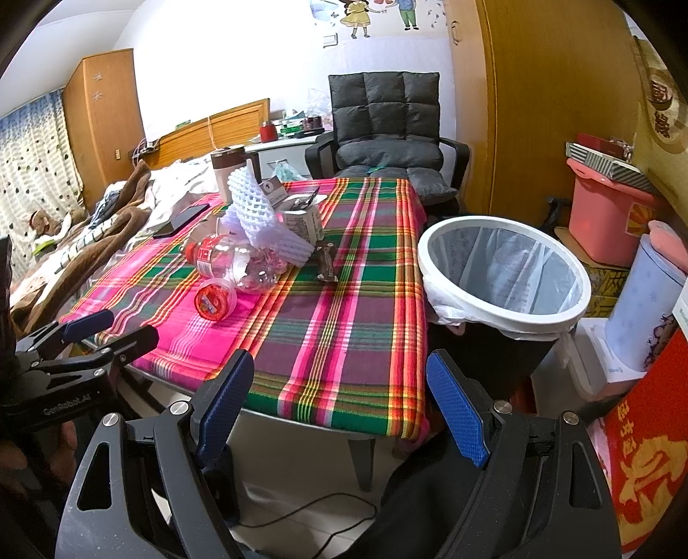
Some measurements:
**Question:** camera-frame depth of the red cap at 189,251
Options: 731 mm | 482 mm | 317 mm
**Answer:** 317 mm

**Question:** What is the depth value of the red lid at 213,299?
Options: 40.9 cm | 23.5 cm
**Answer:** 23.5 cm

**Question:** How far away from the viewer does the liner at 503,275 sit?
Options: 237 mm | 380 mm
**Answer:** 380 mm

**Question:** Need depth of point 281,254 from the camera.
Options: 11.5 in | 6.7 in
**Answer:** 11.5 in

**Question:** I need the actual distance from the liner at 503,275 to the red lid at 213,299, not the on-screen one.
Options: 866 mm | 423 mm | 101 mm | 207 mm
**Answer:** 423 mm

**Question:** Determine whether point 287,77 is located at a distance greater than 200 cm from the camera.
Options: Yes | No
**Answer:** No

